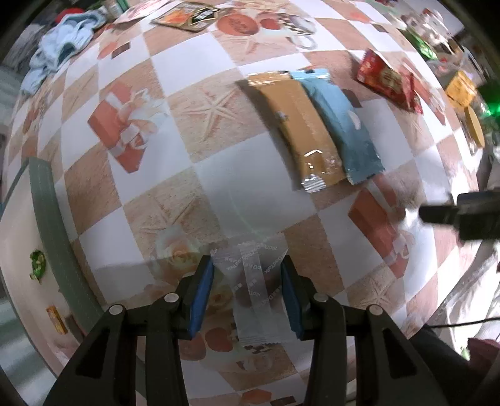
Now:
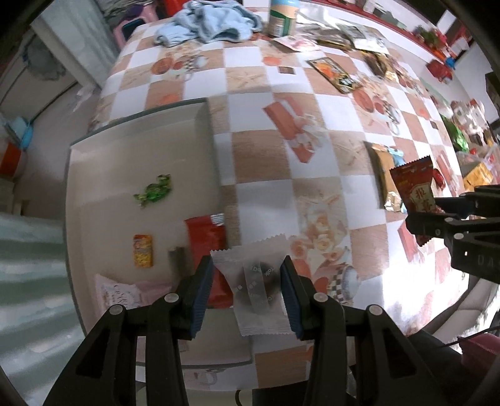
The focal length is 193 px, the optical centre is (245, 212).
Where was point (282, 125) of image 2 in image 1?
[105, 130]
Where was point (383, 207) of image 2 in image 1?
[301, 187]
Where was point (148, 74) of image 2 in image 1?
[21, 137]
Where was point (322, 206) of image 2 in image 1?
[173, 231]
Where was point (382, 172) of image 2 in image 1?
[279, 121]
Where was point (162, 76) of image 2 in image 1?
[27, 134]
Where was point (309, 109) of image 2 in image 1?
[141, 82]
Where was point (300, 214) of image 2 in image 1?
[146, 253]
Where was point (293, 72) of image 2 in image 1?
[128, 47]
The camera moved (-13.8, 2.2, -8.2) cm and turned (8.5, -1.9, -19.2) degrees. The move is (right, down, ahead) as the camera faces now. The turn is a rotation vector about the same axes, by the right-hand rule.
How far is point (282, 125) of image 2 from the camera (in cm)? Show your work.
Same point in image 1: (105, 130)
Lens distortion: too large to triangulate
Depth by eye: about 22.3 cm
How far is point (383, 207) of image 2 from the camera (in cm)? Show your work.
Same point in image 1: (301, 187)
Lens distortion: too large to triangulate
Depth by eye: about 21.0 cm
